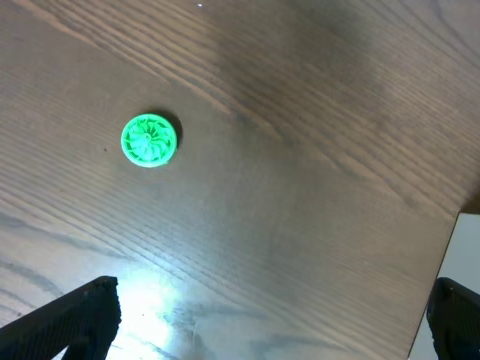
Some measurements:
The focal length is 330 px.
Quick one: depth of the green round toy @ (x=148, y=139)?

It's roughly 31.5 cm from the lens.

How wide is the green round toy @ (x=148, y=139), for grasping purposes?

I'd estimate 5.3 cm.

